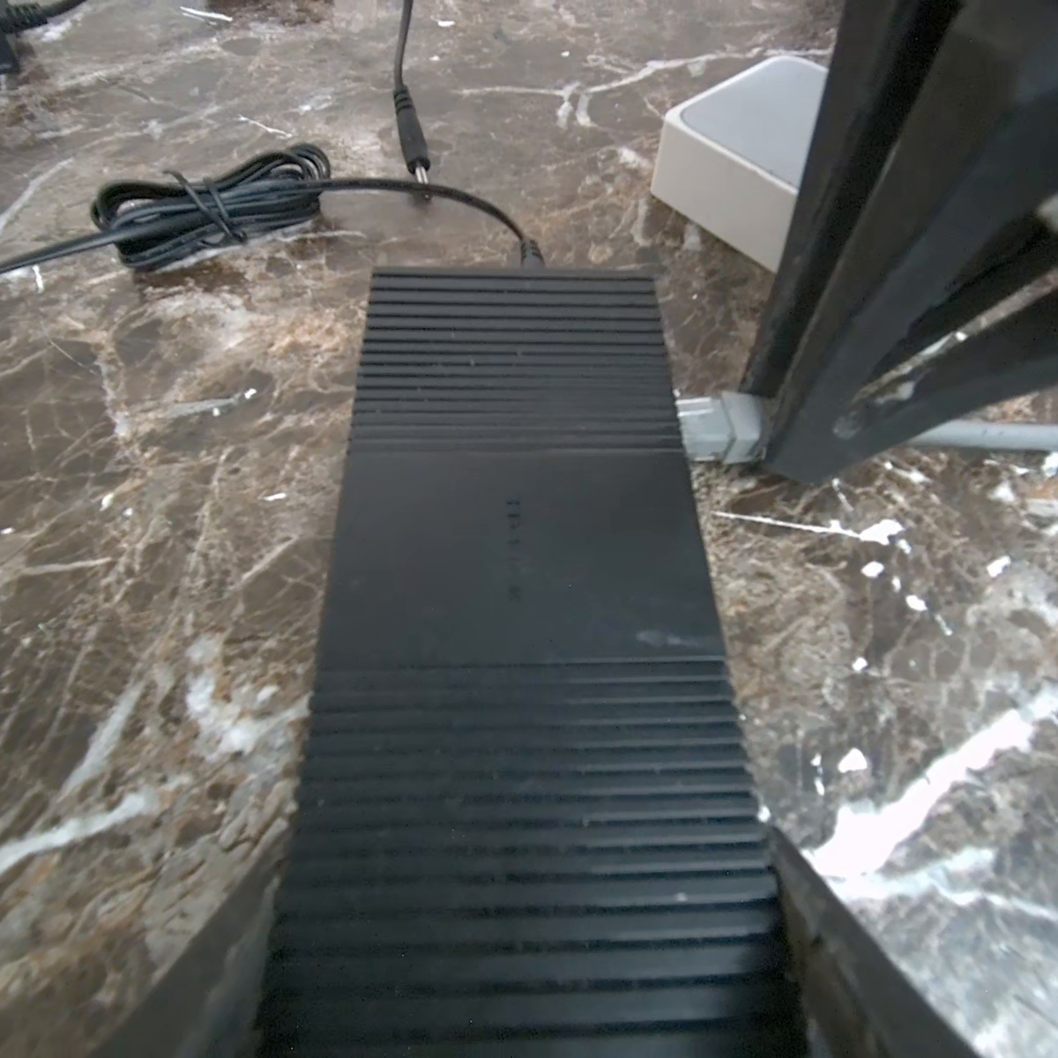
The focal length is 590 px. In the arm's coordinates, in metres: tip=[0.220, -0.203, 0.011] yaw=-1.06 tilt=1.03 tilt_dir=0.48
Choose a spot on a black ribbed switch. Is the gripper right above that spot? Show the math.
Black ribbed switch: at (514, 567)
Spot straight below the gripper: (521, 870)
Error right in the picture ≈ -0.003 m
Error up in the picture ≈ 0.040 m
Picture right, in the arm's axes = (cos(yaw), sin(yaw)) = (cos(-1.06), sin(-1.06)) = (0.489, -0.872)
Picture up, in the arm's axes = (-sin(yaw), cos(yaw)) = (0.872, 0.489)
Move = error right * picture right + error up * picture up = -0.003 * (0.489, -0.872) + 0.040 * (0.872, 0.489) = (0.033, 0.022) m
New position = tip + move = (0.220, -0.203) + (0.033, 0.022) = (0.253, -0.181) m
Length of the move = sqrt(0.033^2 + 0.022^2) = 0.040 m
Lined up (within 0.02 m)? 0.040 >= 0.02, so no
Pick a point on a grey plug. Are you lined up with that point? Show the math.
Grey plug: at (718, 426)
Spot straight below the gripper: (521, 870)
Error right in the picture ≈ 0.043 m
Error up in the picture ≈ 0.081 m
Picture right, in the arm's axes = (cos(yaw), sin(yaw)) = (cos(-1.06), sin(-1.06)) = (0.489, -0.872)
Picture up, in the arm's axes = (-sin(yaw), cos(yaw)) = (0.872, 0.489)
Move = error right * picture right + error up * picture up = 0.043 * (0.489, -0.872) + 0.081 * (0.872, 0.489) = (0.092, 0.002) m
New position = tip + move = (0.220, -0.203) + (0.092, 0.002) = (0.312, -0.201) m
Length of the move = sqrt(0.092^2 + 0.002^2) = 0.092 m
Lined up (within 0.02 m)? 0.092 >= 0.02, so no
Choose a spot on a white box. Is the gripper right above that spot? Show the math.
White box: at (732, 155)
Spot straight below the gripper: (521, 870)
Error right in the picture ≈ 0.062 m
Error up in the picture ≈ 0.172 m
Picture right, in the arm's axes = (cos(yaw), sin(yaw)) = (cos(-1.06), sin(-1.06)) = (0.489, -0.872)
Picture up, in the arm's axes = (-sin(yaw), cos(yaw)) = (0.872, 0.489)
Move = error right * picture right + error up * picture up = 0.062 * (0.489, -0.872) + 0.172 * (0.872, 0.489) = (0.180, 0.030) m
New position = tip + move = (0.220, -0.203) + (0.180, 0.030) = (0.400, -0.173) m
Length of the move = sqrt(0.180^2 + 0.030^2) = 0.182 m
Lined up (within 0.02 m)? 0.182 >= 0.02, so no
